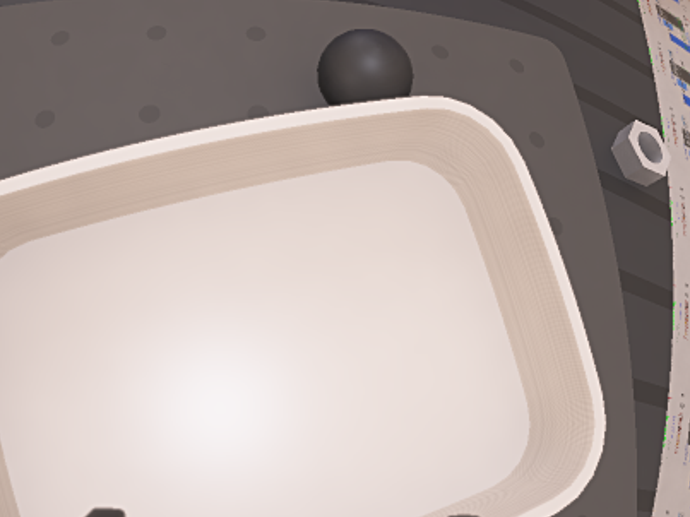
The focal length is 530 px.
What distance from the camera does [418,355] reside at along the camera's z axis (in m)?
0.219

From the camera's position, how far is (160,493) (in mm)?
177

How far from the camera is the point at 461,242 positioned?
0.240 meters

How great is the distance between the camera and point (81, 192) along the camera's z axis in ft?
0.566

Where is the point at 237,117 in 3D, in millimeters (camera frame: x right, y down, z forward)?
(-48, -65, 234)

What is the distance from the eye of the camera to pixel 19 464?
16.5 centimetres

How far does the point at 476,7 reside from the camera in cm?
29.8

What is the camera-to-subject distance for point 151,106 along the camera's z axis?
226 millimetres

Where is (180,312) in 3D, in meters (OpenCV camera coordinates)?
(-0.064, 0.020, 0.199)

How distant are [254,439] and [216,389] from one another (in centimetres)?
2.4

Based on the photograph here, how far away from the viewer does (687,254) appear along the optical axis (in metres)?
1.491

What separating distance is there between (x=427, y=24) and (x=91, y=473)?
0.277 m
